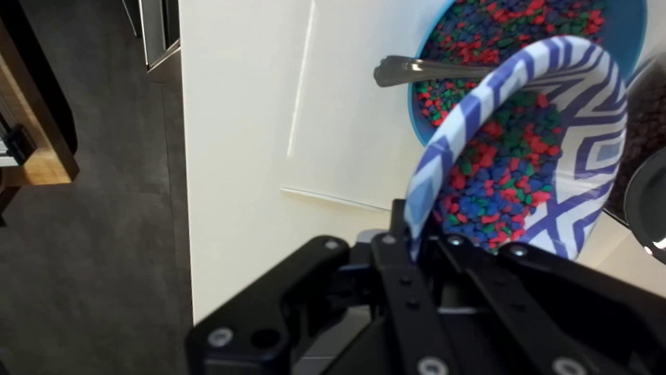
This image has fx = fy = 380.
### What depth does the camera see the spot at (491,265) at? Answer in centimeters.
Depth: 10.7cm.

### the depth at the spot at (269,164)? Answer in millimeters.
Roughly 395mm from the viewpoint.

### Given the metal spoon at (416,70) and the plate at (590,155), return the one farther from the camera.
The metal spoon is deeper.

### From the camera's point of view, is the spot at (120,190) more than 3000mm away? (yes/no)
No

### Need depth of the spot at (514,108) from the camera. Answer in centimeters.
It's roughly 17.9cm from the lens.

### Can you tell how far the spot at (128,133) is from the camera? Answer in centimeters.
Around 134.5cm.

